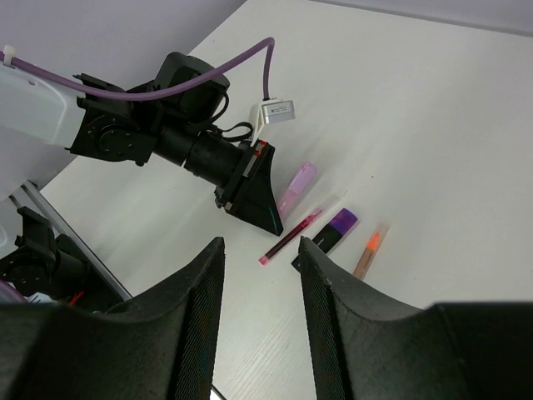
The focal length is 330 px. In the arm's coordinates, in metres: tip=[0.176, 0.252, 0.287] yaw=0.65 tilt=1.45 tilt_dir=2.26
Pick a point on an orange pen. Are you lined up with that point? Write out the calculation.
Orange pen: pixel (372, 246)
Spot straight below the gripper: (326, 345)
Error right in the image ≈ 0.071 m
Error up in the image ≈ 0.111 m
Image right, in the arm's axes = (cos(yaw), sin(yaw)) = (cos(0.65), sin(0.65)) = (0.796, 0.605)
Image up, in the arm's axes = (-sin(yaw), cos(yaw)) = (-0.605, 0.796)
Move = error right × image right + error up × image up = 0.071 × (0.796, 0.605) + 0.111 × (-0.605, 0.796) = (-0.011, 0.131) m
Goal = tip + move = (0.176, 0.252) + (-0.011, 0.131) = (0.165, 0.383) m
Distance to move = √((-0.011)² + 0.131²) = 0.131 m
Lined up (within 0.02 m)? 0.131 ≥ 0.02, so no
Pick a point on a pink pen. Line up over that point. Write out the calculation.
Pink pen: pixel (306, 172)
Spot straight below the gripper: (326, 345)
Error right in the image ≈ -0.005 m
Error up in the image ≈ 0.238 m
Image right, in the arm's axes = (cos(yaw), sin(yaw)) = (cos(0.65), sin(0.65)) = (0.796, 0.605)
Image up, in the arm's axes = (-sin(yaw), cos(yaw)) = (-0.605, 0.796)
Move = error right × image right + error up × image up = -0.005 × (0.796, 0.605) + 0.238 × (-0.605, 0.796) = (-0.148, 0.186) m
Goal = tip + move = (0.176, 0.252) + (-0.148, 0.186) = (0.028, 0.438) m
Distance to move = √((-0.148)² + 0.186²) = 0.238 m
Lined up to begin with (within 0.02 m)? 0.238 ≥ 0.02, so no
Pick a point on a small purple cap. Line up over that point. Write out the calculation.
Small purple cap: pixel (345, 220)
Spot straight below the gripper: (326, 345)
Error right in the image ≈ 0.042 m
Error up in the image ≈ 0.149 m
Image right, in the arm's axes = (cos(yaw), sin(yaw)) = (cos(0.65), sin(0.65)) = (0.796, 0.605)
Image up, in the arm's axes = (-sin(yaw), cos(yaw)) = (-0.605, 0.796)
Move = error right × image right + error up × image up = 0.042 × (0.796, 0.605) + 0.149 × (-0.605, 0.796) = (-0.057, 0.144) m
Goal = tip + move = (0.176, 0.252) + (-0.057, 0.144) = (0.119, 0.396) m
Distance to move = √((-0.057)² + 0.144²) = 0.155 m
Lined up to begin with (within 0.02 m)? 0.155 ≥ 0.02, so no
